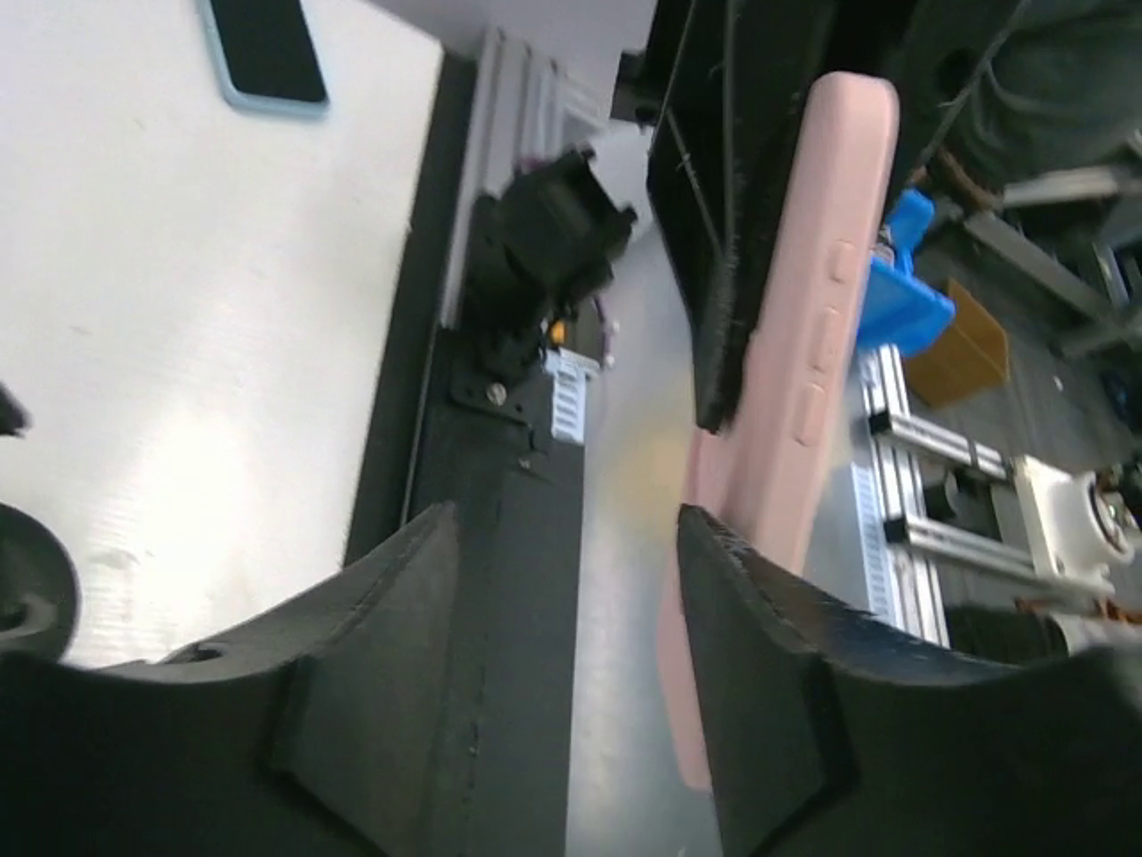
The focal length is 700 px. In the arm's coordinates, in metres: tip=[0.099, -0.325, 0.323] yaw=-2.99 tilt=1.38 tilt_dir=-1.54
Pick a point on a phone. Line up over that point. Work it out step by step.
Phone: at (812, 341)
Where the gripper would land: (267, 680)
Offset right in the picture ≈ 0.022 m
Offset up in the picture ≈ 0.024 m
Picture right, in the arm's axes = (cos(yaw), sin(yaw)) = (cos(-2.99), sin(-2.99)) = (-0.989, -0.151)
Picture up, in the arm's axes = (-sin(yaw), cos(yaw)) = (0.151, -0.989)
Move = offset right × picture right + offset up × picture up = 0.022 × (-0.989, -0.151) + 0.024 × (0.151, -0.989) = (-0.018, -0.027) m
Goal = tip + move = (0.099, -0.325) + (-0.018, -0.027) = (0.081, -0.352) m
Distance to move = √((-0.018)² + (-0.027)²) = 0.032 m
Lined up before the move (within 0.02 m)? 0.032 ≥ 0.02, so no
